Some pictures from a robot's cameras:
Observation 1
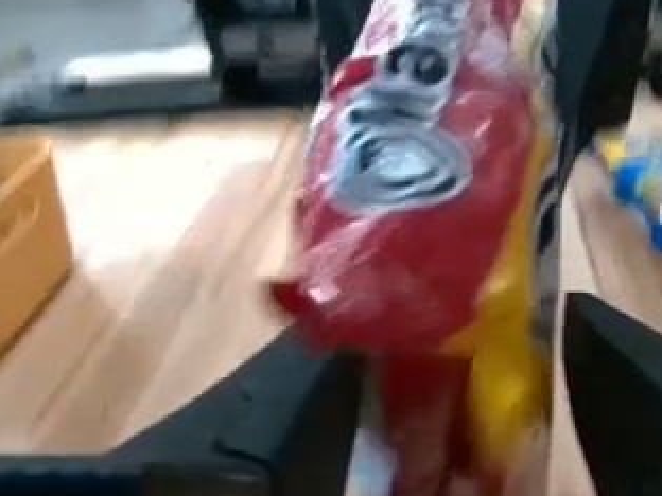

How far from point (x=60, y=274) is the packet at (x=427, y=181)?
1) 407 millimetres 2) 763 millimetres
1
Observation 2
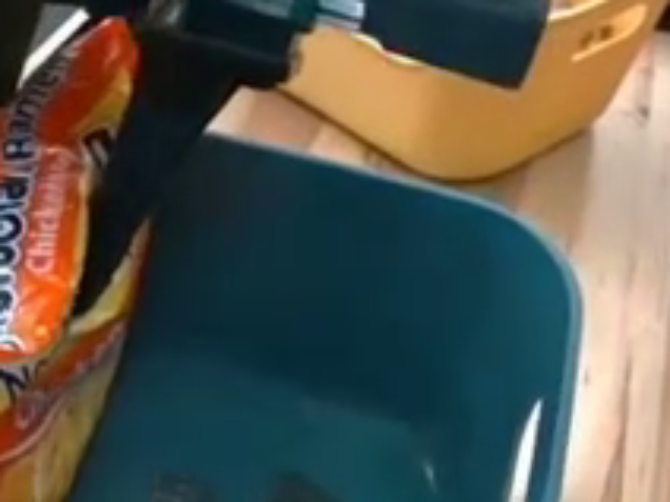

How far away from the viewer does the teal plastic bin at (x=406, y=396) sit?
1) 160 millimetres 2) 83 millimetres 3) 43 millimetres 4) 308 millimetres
4
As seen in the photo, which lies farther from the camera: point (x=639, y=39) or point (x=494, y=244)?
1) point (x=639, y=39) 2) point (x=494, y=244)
1
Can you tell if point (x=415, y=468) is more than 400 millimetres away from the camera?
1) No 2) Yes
1
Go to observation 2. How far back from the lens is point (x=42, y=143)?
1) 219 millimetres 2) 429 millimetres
1
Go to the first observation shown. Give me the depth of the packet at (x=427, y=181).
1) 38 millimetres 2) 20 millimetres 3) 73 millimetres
3
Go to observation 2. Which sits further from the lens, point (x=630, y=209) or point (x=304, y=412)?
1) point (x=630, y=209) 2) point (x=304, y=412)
1
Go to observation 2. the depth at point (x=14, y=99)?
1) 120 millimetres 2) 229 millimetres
2
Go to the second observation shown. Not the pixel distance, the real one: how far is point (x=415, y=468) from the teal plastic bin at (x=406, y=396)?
21 millimetres
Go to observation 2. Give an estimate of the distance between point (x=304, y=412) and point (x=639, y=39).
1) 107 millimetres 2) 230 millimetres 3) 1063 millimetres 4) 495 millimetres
2
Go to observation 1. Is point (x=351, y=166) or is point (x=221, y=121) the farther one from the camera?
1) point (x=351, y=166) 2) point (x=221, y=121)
2
